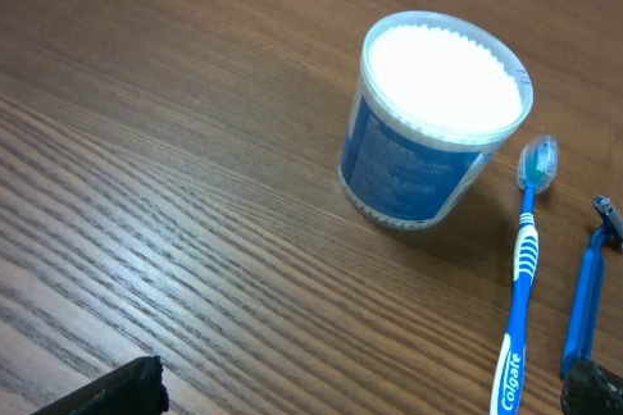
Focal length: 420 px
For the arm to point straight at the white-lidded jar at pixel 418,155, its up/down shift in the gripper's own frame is 0.8 inches up.
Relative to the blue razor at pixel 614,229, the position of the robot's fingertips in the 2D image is lower.
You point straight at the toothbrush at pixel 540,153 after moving 4.4 inches right and 0.0 inches up.
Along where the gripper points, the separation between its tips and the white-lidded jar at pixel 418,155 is 4.3 inches.
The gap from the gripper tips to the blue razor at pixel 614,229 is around 8.9 inches.
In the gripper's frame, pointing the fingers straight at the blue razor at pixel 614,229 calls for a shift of 6.1 inches right and 1.6 inches down.
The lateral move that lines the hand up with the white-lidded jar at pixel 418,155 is 0.9 inches right.
